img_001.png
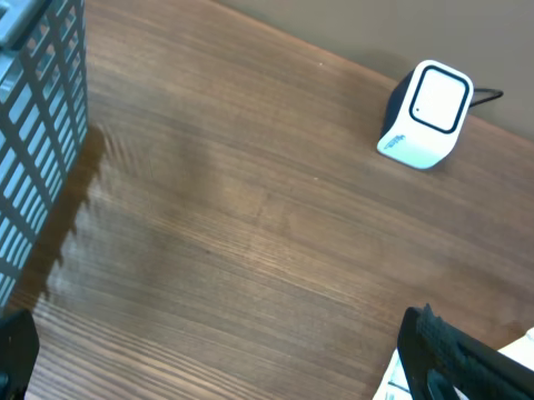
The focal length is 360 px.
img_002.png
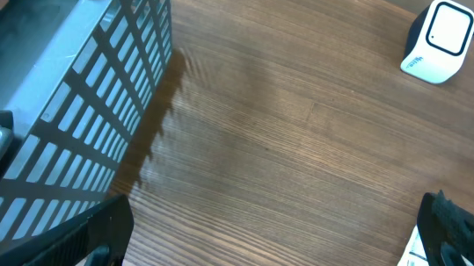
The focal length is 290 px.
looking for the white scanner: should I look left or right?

right

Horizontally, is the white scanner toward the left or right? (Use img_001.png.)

right

